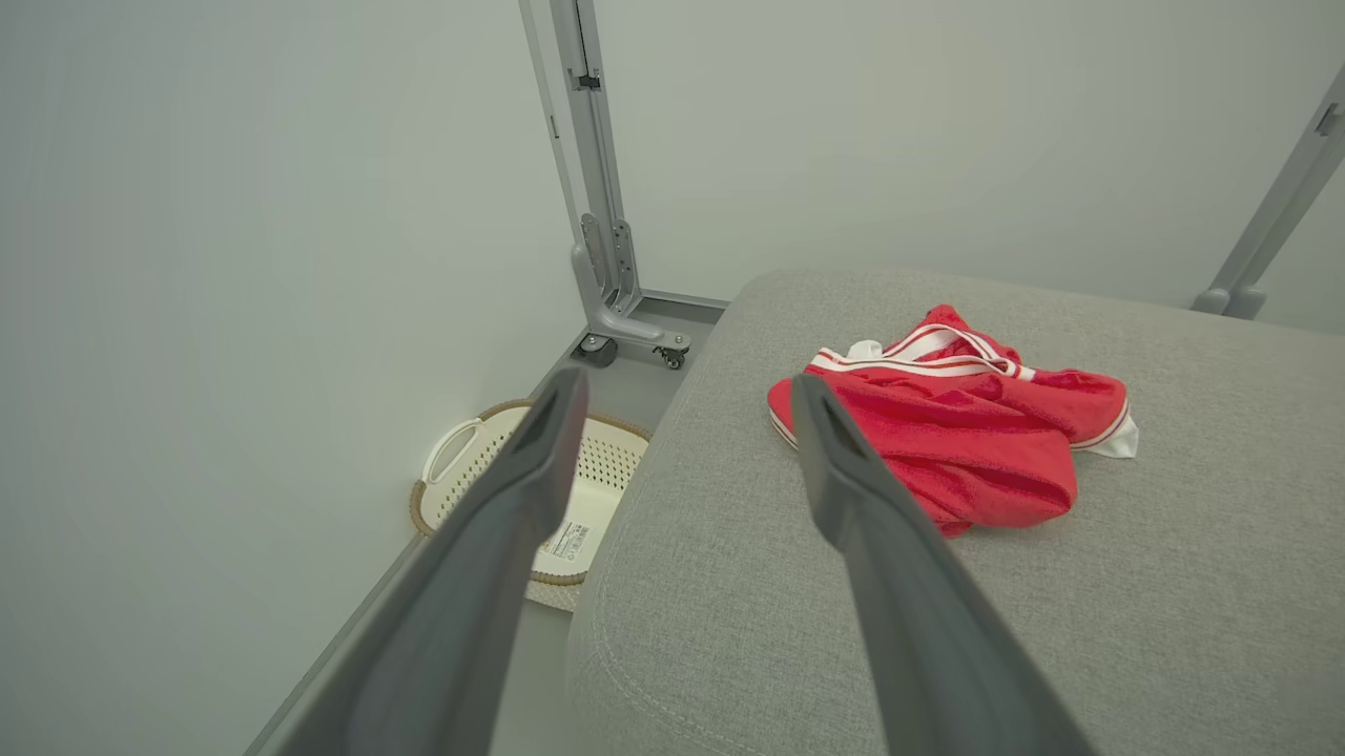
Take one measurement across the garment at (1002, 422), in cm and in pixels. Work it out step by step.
Real size ~ 16.2 cm
Edges: (919, 325), (1072, 505)
Size in the image = sqrt((1072 - 919)**2 + (505 - 325)**2) = 236 px
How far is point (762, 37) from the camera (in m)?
0.711
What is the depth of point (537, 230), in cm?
78.2
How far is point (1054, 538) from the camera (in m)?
0.311
